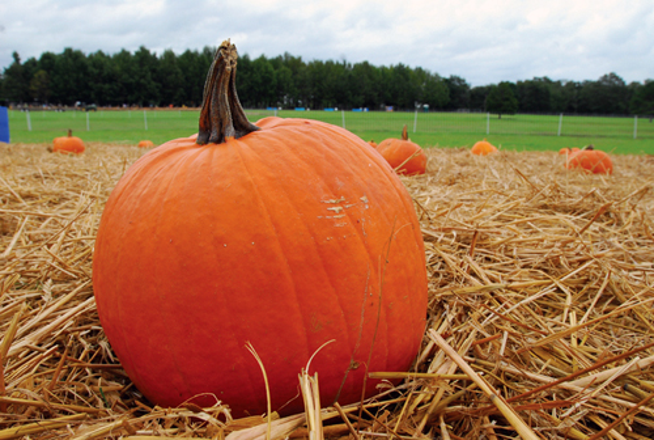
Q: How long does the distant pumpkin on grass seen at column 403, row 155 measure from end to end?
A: Roughly 0.28 m.
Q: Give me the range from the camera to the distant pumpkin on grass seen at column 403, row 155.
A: 2.61 m.
